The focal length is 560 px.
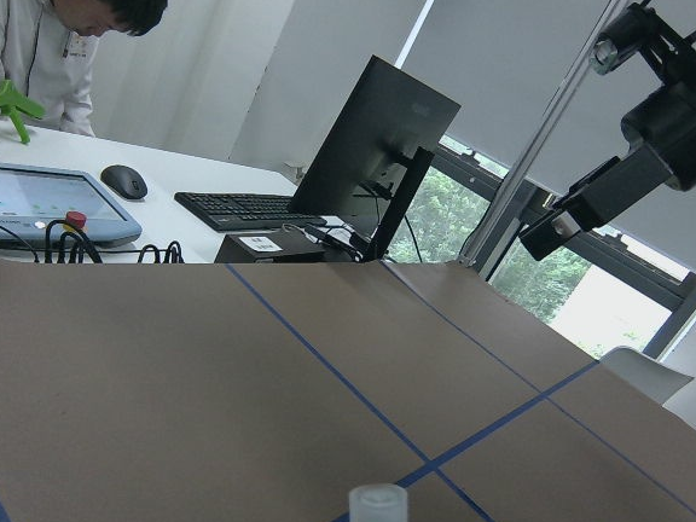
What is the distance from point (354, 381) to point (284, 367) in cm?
9.8

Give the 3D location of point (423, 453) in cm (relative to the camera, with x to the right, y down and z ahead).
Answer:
(8.4, 21.4, 62.1)

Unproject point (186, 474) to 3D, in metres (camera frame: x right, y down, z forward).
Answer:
(-0.128, 0.170, 0.441)

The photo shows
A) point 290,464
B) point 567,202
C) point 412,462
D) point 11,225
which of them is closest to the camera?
point 567,202

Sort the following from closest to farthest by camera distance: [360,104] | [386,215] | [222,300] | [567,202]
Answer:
[567,202]
[222,300]
[360,104]
[386,215]

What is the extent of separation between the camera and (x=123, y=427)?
455 mm

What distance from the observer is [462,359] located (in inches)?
35.61

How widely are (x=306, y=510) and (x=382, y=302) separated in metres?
0.52

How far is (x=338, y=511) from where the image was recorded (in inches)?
19.02

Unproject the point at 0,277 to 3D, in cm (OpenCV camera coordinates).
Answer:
(-34.2, 1.6, 54.6)

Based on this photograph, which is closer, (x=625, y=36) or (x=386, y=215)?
(x=625, y=36)

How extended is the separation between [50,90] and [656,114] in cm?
157.1

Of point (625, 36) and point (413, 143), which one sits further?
point (413, 143)

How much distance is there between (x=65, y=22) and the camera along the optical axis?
1394 millimetres

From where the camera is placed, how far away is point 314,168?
101.1 centimetres

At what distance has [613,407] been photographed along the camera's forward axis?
1.03 meters

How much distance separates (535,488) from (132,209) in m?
0.84

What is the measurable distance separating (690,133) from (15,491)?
20.60 inches

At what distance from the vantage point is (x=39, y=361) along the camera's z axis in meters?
0.47

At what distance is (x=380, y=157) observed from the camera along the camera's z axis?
45.94 inches

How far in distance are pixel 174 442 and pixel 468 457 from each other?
355 mm

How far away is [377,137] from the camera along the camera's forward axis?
110.6 cm

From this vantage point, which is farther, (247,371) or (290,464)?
(247,371)
